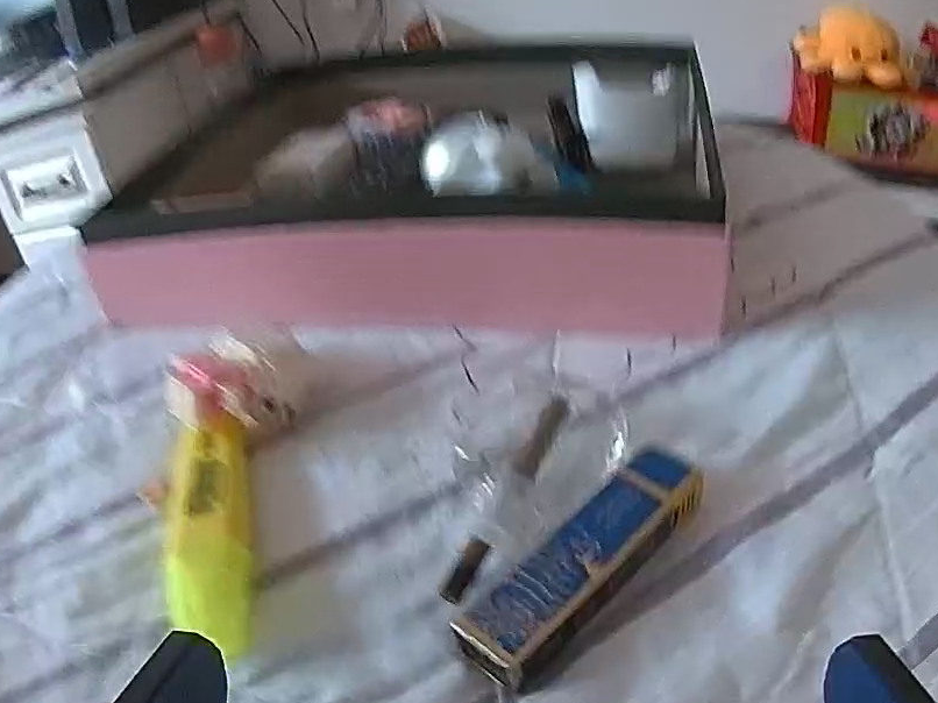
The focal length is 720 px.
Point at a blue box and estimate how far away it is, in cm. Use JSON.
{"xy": [578, 567], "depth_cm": 17.6}
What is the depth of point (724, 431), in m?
0.220
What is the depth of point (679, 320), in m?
0.255
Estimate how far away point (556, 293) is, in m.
0.256
